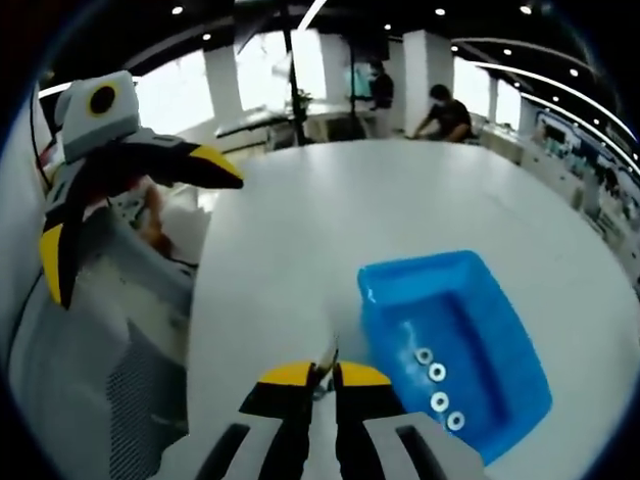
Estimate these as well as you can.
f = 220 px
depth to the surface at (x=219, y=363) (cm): 15.7
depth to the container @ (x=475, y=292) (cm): 16.1
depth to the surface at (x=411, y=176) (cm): 44.5
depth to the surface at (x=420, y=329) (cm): 16.9
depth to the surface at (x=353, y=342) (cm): 17.0
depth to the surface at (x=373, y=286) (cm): 17.0
